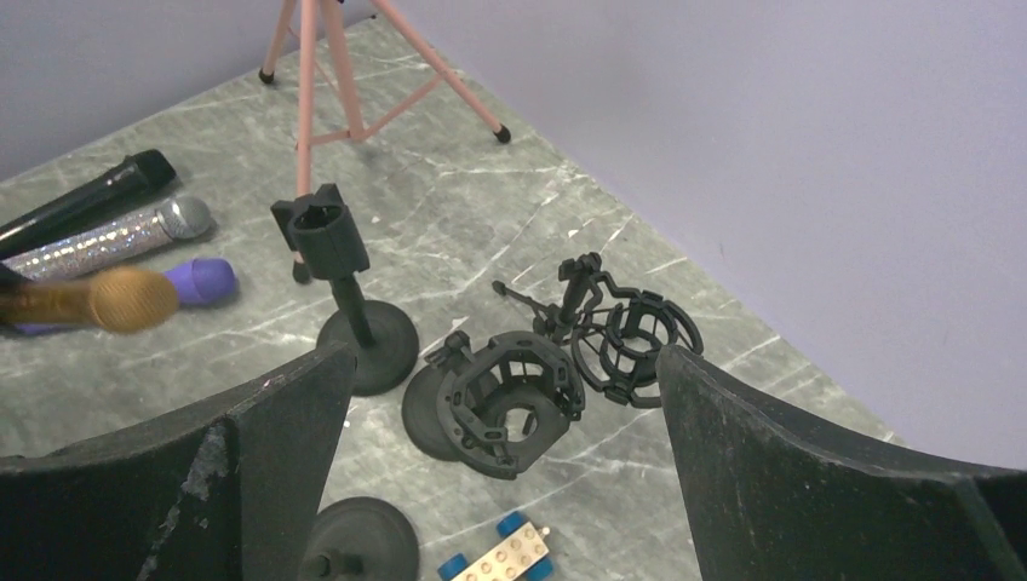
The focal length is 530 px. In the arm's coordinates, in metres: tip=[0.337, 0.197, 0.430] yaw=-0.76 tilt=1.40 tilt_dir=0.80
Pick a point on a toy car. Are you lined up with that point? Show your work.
Toy car: pixel (515, 559)
Spot straight below the gripper: (474, 521)
Gap right in the picture ≈ 0.038 m
Gap up in the picture ≈ -0.034 m
Picture right, in the arm's axes = (cos(yaw), sin(yaw)) = (cos(-0.76), sin(-0.76)) = (0.725, -0.689)
Picture up, in the arm's axes = (-sin(yaw), cos(yaw)) = (0.689, 0.725)
Move = gap right × picture right + gap up × picture up = 0.038 × (0.725, -0.689) + (-0.034) × (0.689, 0.725) = (0.004, -0.051) m
New position = tip + move = (0.337, 0.197) + (0.004, -0.051) = (0.341, 0.146) m
Distance to move = √(0.004² + (-0.051)²) = 0.051 m
Lined up (within 0.02 m)? 0.051 ≥ 0.02, so no
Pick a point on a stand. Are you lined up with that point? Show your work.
Stand: pixel (368, 326)
Spot straight below the gripper: (474, 521)
Gap right in the picture ≈ -0.119 m
Gap up in the picture ≈ 0.178 m
Picture right, in the arm's axes = (cos(yaw), sin(yaw)) = (cos(-0.76), sin(-0.76)) = (0.725, -0.689)
Picture up, in the arm's axes = (-sin(yaw), cos(yaw)) = (0.689, 0.725)
Move = gap right × picture right + gap up × picture up = -0.119 × (0.725, -0.689) + 0.178 × (0.689, 0.725) = (0.036, 0.211) m
New position = tip + move = (0.337, 0.197) + (0.036, 0.211) = (0.373, 0.408) m
Distance to move = √(0.036² + 0.211²) = 0.214 m
Lined up (within 0.02 m)? 0.214 ≥ 0.02, so no
